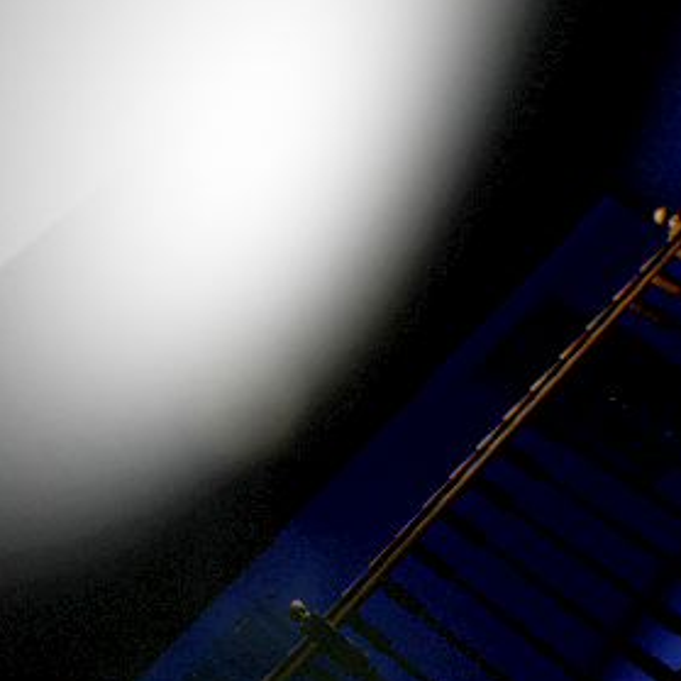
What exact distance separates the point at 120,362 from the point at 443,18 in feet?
9.70

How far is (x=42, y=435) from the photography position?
4249mm

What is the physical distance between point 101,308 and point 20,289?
0.57m

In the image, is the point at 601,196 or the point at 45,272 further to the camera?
the point at 601,196

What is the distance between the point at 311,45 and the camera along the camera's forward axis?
4.49 m

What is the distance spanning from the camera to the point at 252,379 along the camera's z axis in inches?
232

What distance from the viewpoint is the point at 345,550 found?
26.4 ft

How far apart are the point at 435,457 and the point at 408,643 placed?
2.10 metres

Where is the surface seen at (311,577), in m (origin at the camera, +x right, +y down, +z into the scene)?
(-0.32, 2.49, 7.87)

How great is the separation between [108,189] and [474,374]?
6005mm

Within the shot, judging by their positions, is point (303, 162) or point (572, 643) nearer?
point (303, 162)

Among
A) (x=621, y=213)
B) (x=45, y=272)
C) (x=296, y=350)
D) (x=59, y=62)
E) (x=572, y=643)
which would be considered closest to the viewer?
(x=59, y=62)

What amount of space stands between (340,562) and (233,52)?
542 cm

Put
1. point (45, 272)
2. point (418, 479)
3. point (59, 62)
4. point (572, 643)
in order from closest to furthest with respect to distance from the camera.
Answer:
point (59, 62)
point (45, 272)
point (572, 643)
point (418, 479)

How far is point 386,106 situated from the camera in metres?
5.42

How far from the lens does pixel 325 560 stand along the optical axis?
26.2 ft

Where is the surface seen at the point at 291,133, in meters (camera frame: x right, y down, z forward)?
(-0.31, -1.13, 4.74)

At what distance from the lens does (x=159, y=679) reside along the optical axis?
23.8 ft

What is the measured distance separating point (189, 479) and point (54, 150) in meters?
3.13

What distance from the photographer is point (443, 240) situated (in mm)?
7369

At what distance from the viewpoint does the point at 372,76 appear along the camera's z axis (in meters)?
5.12

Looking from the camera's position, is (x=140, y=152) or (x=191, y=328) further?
(x=191, y=328)

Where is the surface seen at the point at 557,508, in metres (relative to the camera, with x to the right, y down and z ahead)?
(2.23, 1.81, 8.28)
